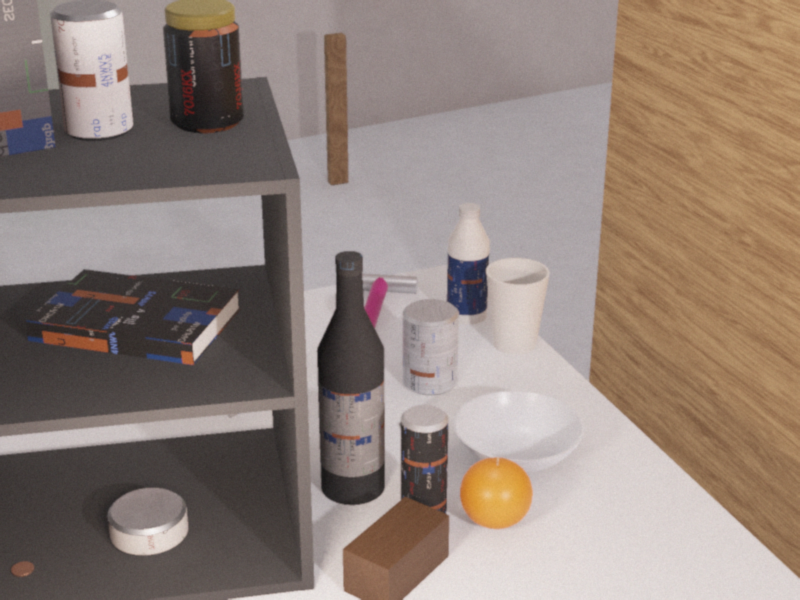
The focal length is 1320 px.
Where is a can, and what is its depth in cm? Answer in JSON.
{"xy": [92, 69], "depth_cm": 123.0}
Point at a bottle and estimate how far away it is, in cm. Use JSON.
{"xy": [351, 394], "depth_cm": 145.8}
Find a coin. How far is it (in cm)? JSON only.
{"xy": [22, 569], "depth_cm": 139.8}
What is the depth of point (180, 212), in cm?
382.5
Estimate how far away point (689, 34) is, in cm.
187.3
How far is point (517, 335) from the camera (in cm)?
182.4
